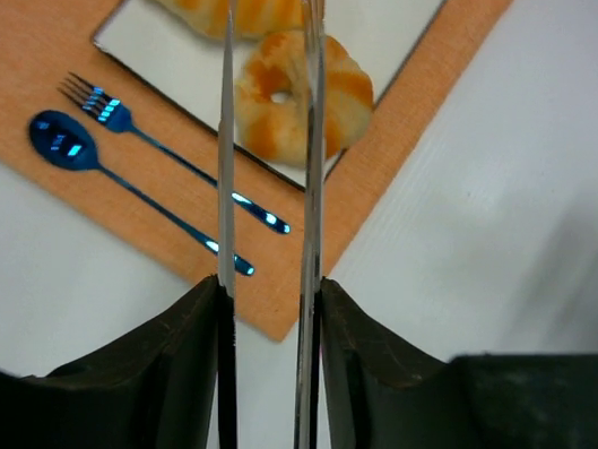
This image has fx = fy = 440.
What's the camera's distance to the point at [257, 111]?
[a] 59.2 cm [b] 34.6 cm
b
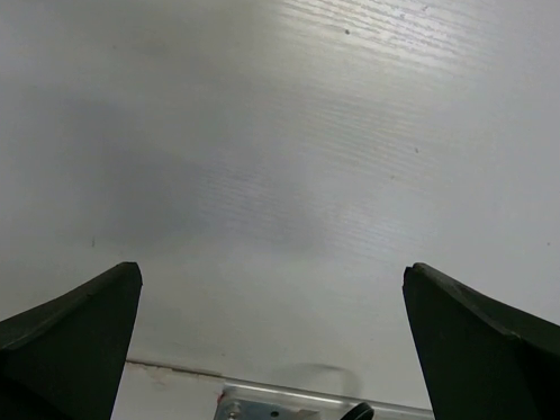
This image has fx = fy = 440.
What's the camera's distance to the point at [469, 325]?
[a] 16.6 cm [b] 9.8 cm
b
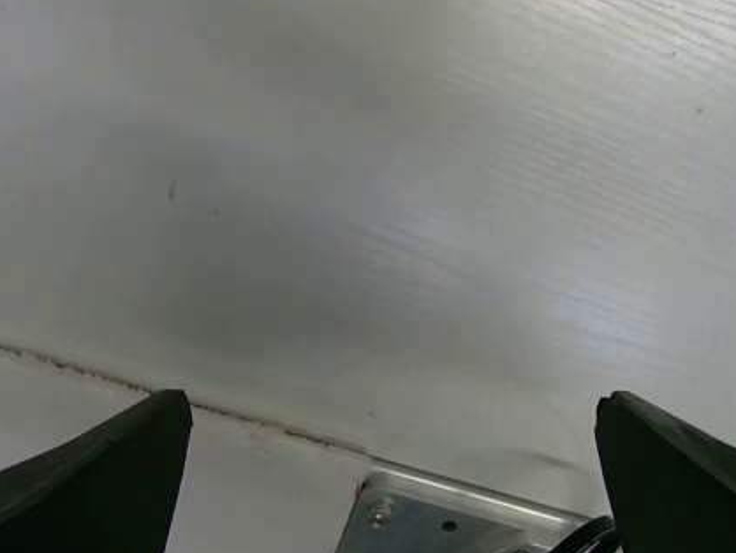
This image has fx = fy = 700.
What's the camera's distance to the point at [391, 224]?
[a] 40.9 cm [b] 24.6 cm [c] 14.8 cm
b
